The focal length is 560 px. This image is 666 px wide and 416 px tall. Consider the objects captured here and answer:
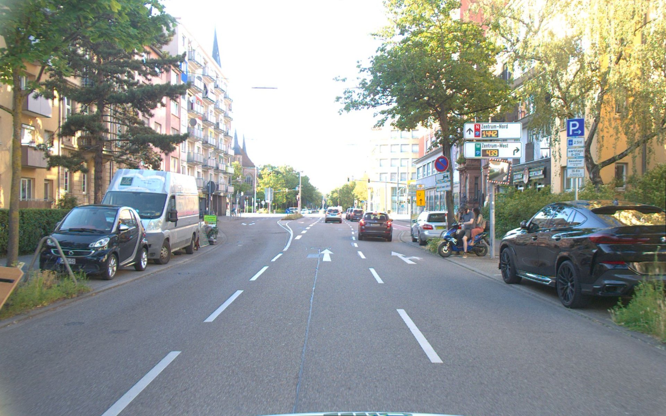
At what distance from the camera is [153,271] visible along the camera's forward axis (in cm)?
1386

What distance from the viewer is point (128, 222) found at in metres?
13.6

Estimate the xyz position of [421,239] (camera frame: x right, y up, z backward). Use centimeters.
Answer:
(372, -150, -2512)

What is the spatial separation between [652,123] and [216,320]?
58.1 ft

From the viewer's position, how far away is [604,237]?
8410 millimetres

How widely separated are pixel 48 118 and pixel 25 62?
1017 inches

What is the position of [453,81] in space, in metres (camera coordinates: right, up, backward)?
(3.74, 3.81, -18.19)

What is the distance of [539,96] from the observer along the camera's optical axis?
67.1 ft

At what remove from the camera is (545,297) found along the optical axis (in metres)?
9.98

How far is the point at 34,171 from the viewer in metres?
31.3

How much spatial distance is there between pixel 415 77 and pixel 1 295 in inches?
553

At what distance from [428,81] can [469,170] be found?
3299 centimetres

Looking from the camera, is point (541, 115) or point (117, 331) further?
point (541, 115)

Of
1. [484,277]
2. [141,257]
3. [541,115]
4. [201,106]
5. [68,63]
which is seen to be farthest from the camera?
[201,106]

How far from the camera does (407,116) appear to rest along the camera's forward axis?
76.0ft

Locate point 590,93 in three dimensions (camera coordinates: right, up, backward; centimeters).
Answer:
(890, 374, -1981)

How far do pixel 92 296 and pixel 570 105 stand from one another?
61.8ft

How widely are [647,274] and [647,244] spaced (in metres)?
0.59

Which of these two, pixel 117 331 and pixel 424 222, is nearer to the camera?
pixel 117 331

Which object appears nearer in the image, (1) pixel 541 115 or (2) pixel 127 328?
(2) pixel 127 328

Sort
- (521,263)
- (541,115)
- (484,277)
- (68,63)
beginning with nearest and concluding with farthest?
(68,63), (521,263), (484,277), (541,115)

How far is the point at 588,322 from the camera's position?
302 inches

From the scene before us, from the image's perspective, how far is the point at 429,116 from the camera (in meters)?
22.6
